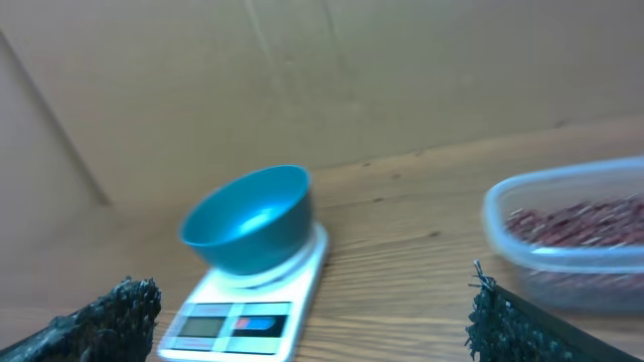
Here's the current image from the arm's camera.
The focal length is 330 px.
Robot, how far forward along the gripper's pointing direction is the blue bowl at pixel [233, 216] from your fingertips? -> 327 millimeters
Robot, is the white scale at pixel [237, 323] under 400 millimeters from your finger tips? -> yes
Operator check: the blue bowl left or right of TCP? -> left
